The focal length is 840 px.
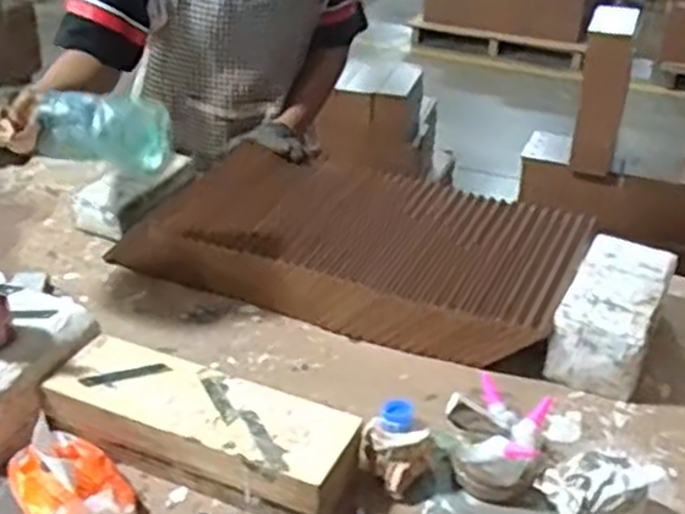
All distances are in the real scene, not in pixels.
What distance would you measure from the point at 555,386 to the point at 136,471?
501 mm

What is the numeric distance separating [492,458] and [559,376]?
209 millimetres

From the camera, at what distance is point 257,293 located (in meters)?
1.155

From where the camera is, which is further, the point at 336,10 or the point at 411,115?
the point at 411,115

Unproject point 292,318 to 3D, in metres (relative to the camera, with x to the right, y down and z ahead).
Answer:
(-0.068, 0.084, 1.144)

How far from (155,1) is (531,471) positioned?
92.6 cm

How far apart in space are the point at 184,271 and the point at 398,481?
485 mm

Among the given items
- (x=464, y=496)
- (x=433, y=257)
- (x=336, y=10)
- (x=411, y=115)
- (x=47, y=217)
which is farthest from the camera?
(x=411, y=115)

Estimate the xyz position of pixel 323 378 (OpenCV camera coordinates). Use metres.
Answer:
(-0.024, 0.154, 1.057)

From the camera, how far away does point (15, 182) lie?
1.451 m

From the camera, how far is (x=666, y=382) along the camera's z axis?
3.426ft

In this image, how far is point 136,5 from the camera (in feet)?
4.334

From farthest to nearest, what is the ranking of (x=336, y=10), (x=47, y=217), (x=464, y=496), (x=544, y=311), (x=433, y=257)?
(x=336, y=10), (x=47, y=217), (x=433, y=257), (x=544, y=311), (x=464, y=496)

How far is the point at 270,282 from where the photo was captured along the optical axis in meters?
1.144

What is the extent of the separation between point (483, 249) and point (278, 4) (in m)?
0.566

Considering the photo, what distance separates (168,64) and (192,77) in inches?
2.73

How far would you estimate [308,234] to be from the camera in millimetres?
1155

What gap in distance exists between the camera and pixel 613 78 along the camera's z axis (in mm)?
2397

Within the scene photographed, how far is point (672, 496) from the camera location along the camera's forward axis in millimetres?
885

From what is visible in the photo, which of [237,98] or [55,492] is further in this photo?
[237,98]

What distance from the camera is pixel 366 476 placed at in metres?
0.872

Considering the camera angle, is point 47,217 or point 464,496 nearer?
point 464,496

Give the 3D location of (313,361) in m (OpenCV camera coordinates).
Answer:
(-0.037, 0.134, 1.076)
